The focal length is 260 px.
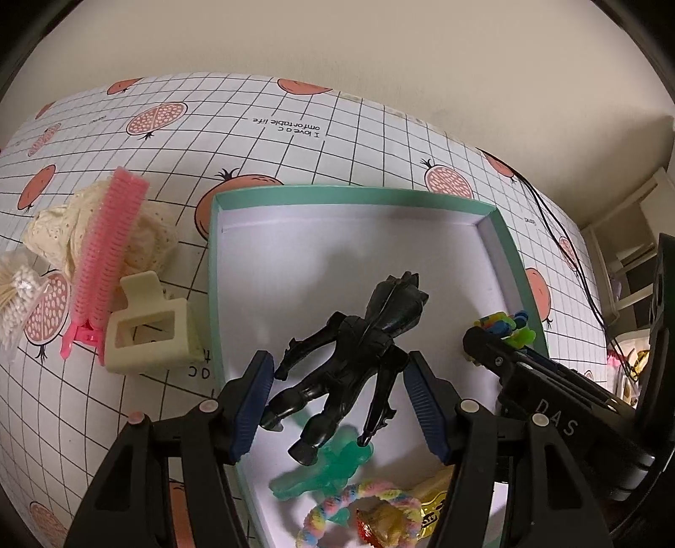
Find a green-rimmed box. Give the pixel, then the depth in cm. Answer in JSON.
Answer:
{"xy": [350, 194], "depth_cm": 16.0}

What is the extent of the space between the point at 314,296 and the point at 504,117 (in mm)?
406

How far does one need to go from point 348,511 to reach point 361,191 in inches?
7.58

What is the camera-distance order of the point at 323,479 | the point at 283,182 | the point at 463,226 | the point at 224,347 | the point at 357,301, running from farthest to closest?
1. the point at 463,226
2. the point at 283,182
3. the point at 357,301
4. the point at 224,347
5. the point at 323,479

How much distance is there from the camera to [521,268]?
0.18 m

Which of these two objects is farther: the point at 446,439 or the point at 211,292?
the point at 211,292

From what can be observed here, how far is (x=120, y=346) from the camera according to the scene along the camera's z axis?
9.5 cm

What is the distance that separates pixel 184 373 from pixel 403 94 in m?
0.41

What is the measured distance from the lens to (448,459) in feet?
0.20

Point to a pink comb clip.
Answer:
(108,249)

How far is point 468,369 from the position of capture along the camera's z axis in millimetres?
163

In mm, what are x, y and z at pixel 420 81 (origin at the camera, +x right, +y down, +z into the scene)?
(119, -293, 262)

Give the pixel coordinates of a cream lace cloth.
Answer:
(55, 228)

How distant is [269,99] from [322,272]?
0.22 m

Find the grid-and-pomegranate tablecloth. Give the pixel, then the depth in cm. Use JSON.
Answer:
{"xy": [295, 114], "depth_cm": 21.7}

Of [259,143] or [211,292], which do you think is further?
[259,143]

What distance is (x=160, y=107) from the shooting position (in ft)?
0.61

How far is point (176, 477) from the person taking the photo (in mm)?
97

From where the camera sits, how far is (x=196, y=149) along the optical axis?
17.4 centimetres

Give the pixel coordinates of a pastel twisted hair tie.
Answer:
[338, 512]

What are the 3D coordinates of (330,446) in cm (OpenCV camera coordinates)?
(-0.3, 8.4, 12.1)

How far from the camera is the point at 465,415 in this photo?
0.07m
